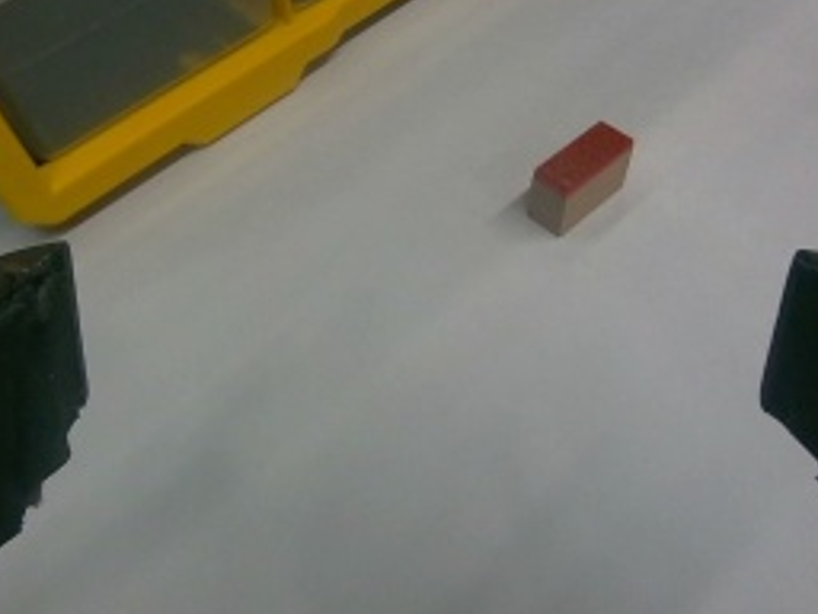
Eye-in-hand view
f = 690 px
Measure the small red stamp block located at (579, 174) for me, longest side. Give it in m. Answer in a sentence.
The span of the small red stamp block located at (579, 174) along its longest direction is 0.042 m.

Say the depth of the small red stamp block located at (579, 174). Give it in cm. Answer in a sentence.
Looking through the camera, the small red stamp block located at (579, 174) is about 22.8 cm away.

